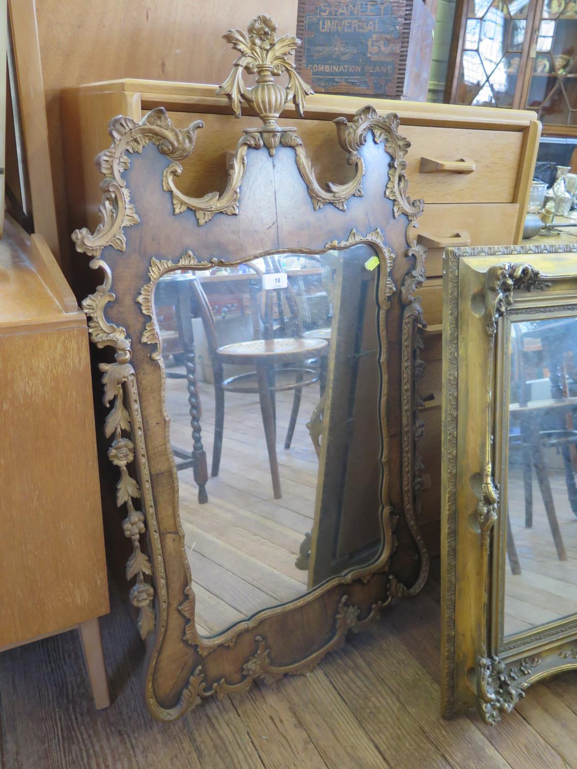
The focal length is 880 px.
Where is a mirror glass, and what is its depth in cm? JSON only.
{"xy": [273, 423], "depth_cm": 165.8}
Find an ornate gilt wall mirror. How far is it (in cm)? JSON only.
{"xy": [256, 387], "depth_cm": 161.5}
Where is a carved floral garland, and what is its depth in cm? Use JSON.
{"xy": [122, 444], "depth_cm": 147.5}
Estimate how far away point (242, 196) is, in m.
1.501
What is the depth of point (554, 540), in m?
1.692
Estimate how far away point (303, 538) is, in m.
1.721
